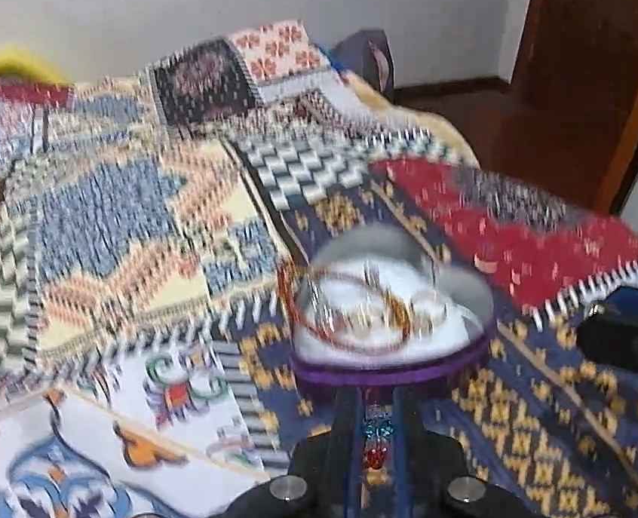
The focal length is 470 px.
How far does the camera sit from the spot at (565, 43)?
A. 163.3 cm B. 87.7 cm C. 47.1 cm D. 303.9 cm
A

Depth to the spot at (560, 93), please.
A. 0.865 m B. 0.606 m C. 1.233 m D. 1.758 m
D

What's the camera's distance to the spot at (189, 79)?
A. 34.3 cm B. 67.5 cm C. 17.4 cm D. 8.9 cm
B

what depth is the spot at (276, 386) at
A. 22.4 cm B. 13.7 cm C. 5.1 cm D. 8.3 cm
A

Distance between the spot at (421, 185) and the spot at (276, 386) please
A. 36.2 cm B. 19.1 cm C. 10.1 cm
B

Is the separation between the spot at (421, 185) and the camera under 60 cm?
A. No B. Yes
B

